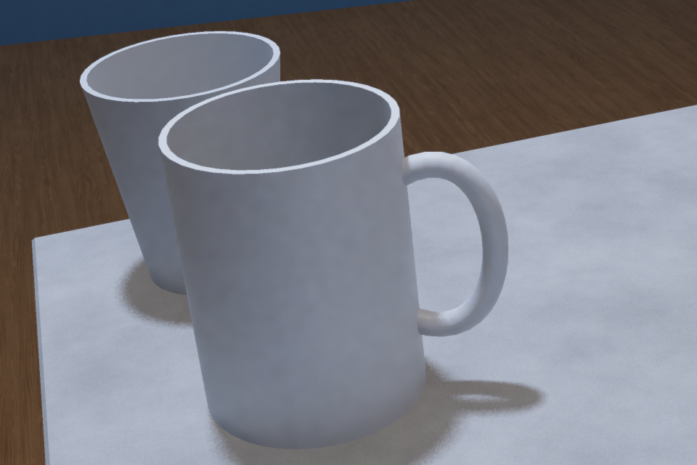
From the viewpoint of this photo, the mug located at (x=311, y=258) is 0.47 metres away.
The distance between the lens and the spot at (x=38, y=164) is 2.88 metres.
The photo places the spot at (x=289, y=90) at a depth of 0.54 metres.
